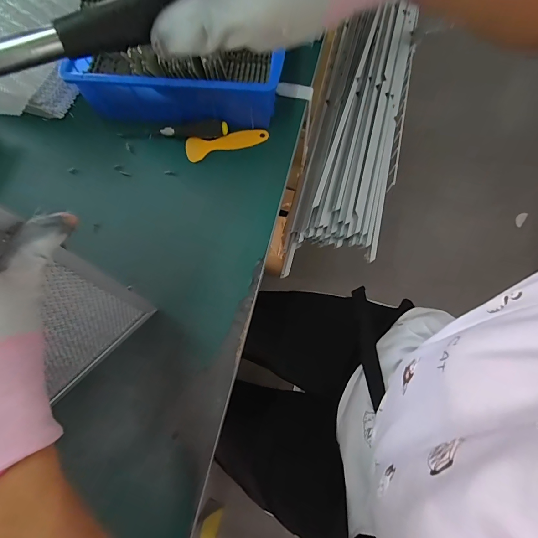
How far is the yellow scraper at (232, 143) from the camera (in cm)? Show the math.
Edge pixels: (185, 151), (268, 139)
Actual span ≈ 12.7 cm
Span in pixels = √((268 - 185)² + (151 - 139)²) = 84 px
Focal length ≈ 330 px
Depth = focal length · actual span / span in pixels = 330 · 12.7 / 84 = 49.9 cm
